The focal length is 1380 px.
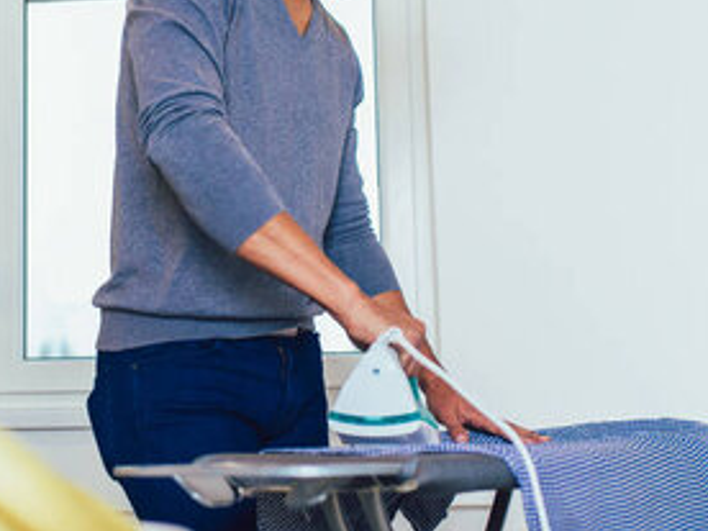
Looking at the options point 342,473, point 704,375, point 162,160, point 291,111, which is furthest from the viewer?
point 704,375

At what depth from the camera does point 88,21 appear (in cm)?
297

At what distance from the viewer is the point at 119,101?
1.73 meters

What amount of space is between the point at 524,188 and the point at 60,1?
42.5 inches

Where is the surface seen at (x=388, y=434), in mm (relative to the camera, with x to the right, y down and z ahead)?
(38, 188, 1555)

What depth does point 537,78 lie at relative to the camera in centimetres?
289

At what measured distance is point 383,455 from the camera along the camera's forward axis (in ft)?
4.31

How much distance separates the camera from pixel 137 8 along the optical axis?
5.32ft

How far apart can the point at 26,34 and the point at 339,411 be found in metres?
1.67

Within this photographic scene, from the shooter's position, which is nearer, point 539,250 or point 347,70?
point 347,70

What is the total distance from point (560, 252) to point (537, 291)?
0.30 ft

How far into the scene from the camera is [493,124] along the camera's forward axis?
9.44ft

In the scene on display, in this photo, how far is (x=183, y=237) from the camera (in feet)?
5.40

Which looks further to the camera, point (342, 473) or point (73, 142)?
point (73, 142)

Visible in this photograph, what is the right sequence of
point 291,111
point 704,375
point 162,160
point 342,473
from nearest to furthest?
1. point 342,473
2. point 162,160
3. point 291,111
4. point 704,375

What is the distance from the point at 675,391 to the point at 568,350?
23 cm

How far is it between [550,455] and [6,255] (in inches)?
68.6

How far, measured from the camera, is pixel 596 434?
1738mm

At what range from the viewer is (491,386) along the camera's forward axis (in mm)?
2813

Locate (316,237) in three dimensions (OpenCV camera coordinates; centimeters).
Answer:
(-5, -4, 187)

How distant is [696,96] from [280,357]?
1.52 meters

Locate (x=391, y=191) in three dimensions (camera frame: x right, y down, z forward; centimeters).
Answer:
(8, -16, 290)
